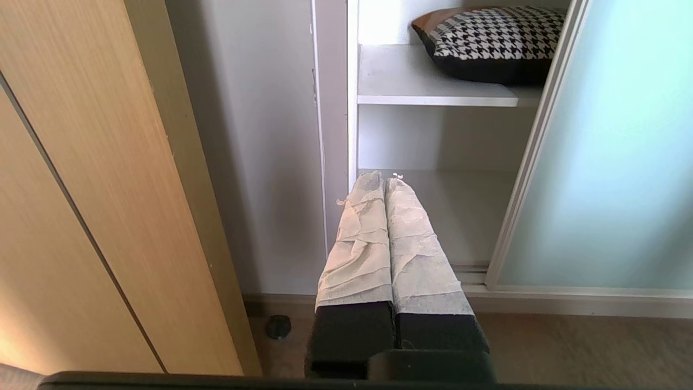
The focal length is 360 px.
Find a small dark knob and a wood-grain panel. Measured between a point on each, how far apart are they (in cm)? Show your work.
Small dark knob: at (278, 327), depth ~ 84.3 cm
Wood-grain panel: at (92, 189), depth ~ 35.3 cm
Offset across the image ~ 33.0 cm
Depth offset = 84.3 - 35.3 = 49.0 cm
Straight-line distance = sqrt(offset across the image**2 + depth offset**2) = sqrt(33.0**2 + 49.0**2) = 59.1 cm
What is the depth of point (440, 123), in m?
1.212
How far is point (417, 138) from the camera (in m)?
1.253
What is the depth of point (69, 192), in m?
0.367
